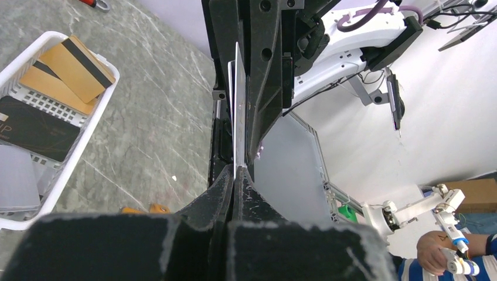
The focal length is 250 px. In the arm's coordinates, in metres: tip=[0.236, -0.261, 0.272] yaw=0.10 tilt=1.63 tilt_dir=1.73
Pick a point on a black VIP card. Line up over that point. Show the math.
Black VIP card: at (35, 131)
Spot straight below the gripper: (84, 270)
Error right in the picture ≈ -0.121 m
Error up in the picture ≈ 0.126 m
Picture right, in the arm's axes = (cos(yaw), sin(yaw)) = (cos(0.10), sin(0.10)) = (0.995, 0.100)
Picture up, in the arm's axes = (-sin(yaw), cos(yaw)) = (-0.100, 0.995)
Move = error right × picture right + error up × picture up = -0.121 × (0.995, 0.100) + 0.126 × (-0.100, 0.995) = (-0.133, 0.113) m
Target = tip + move = (0.236, -0.261) + (-0.133, 0.113) = (0.103, -0.148) m
Distance to move = √((-0.133)² + 0.113²) = 0.175 m
Lined up before the move (within 0.02 m)? 0.175 ≥ 0.02, so no
